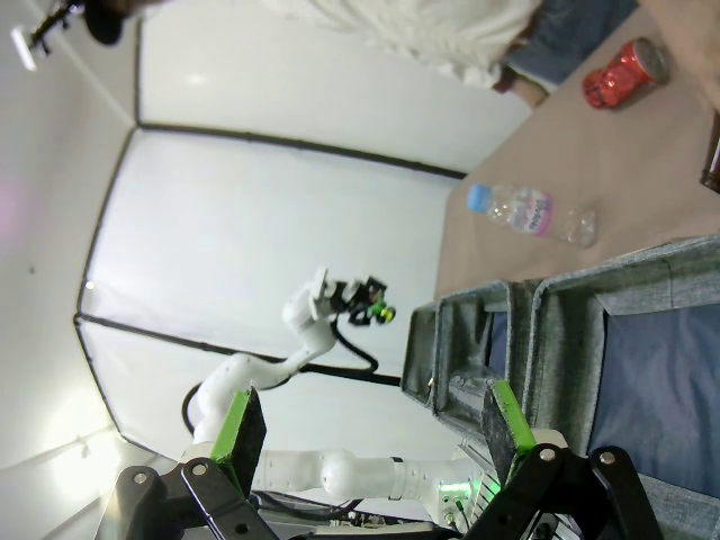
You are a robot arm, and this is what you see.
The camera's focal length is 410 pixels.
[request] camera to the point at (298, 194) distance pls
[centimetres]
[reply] around 163.0 centimetres
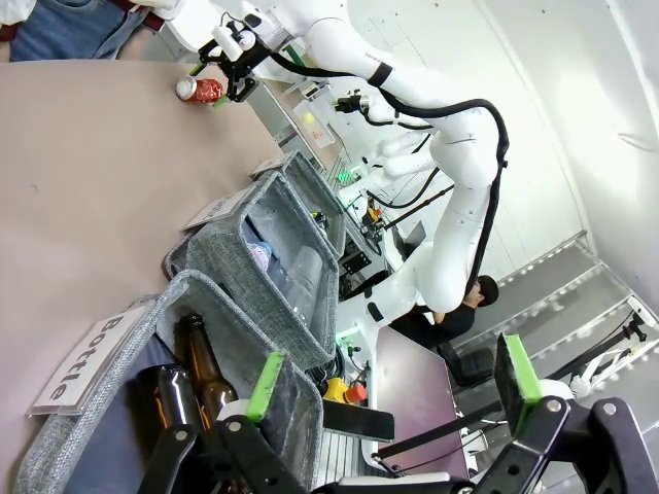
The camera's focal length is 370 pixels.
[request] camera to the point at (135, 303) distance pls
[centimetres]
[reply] around 34.5 centimetres
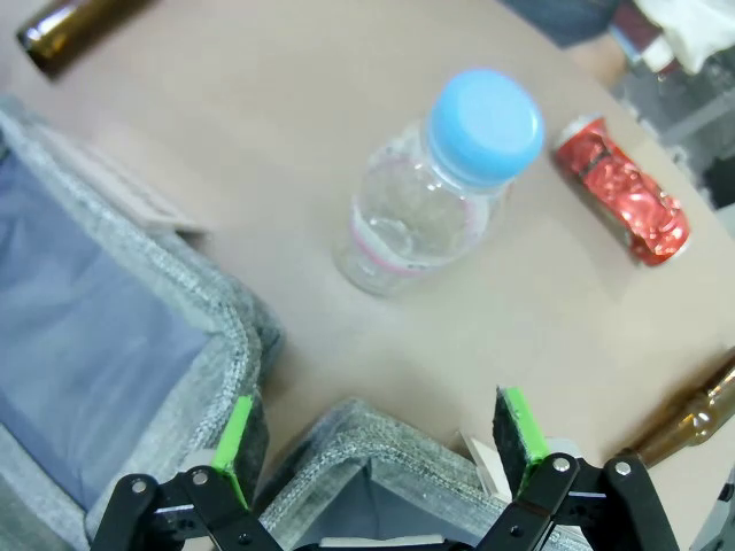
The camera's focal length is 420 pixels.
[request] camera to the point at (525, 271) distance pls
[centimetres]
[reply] around 27.9 centimetres
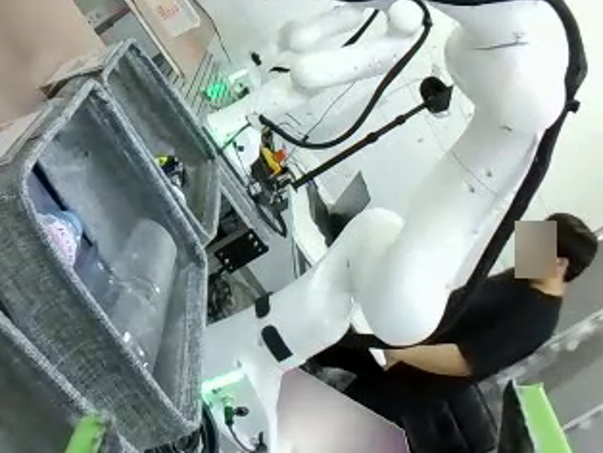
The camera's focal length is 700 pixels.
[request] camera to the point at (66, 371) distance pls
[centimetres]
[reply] around 41.8 centimetres
